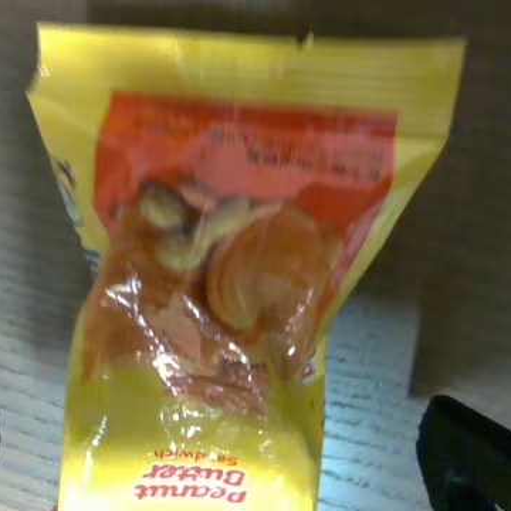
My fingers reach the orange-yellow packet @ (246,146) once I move 0.3 inches to the right, 2.2 inches up and 0.0 inches forward.
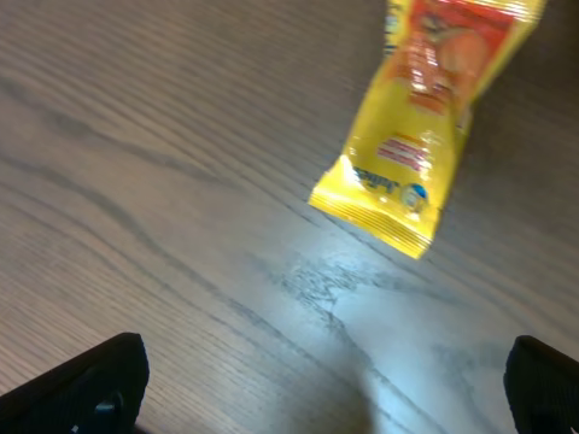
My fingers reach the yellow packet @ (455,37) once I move 2.3 inches to the right, 2.7 inches up and 4.5 inches forward.
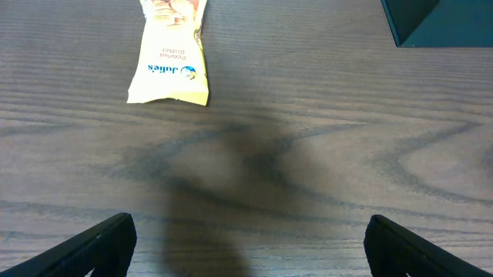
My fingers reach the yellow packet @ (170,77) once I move 2.5 inches to the left, 1.1 inches up and 5.4 inches forward.
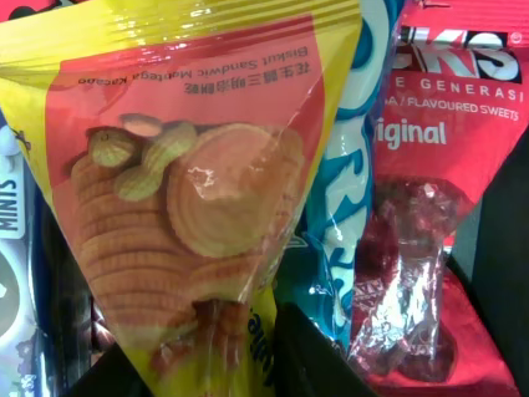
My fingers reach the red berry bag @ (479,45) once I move 3.3 inches to the right, 2.1 inches up and 2.6 inches forward.
